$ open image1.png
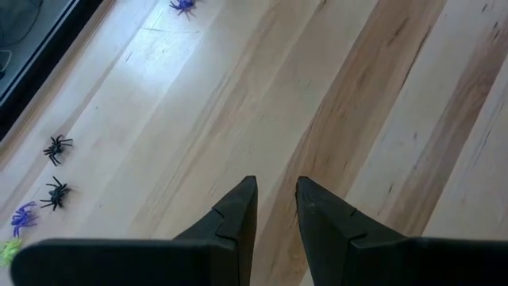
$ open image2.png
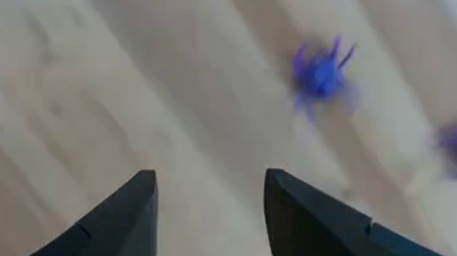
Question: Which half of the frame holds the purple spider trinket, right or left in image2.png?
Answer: right

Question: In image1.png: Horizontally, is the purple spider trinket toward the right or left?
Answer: left

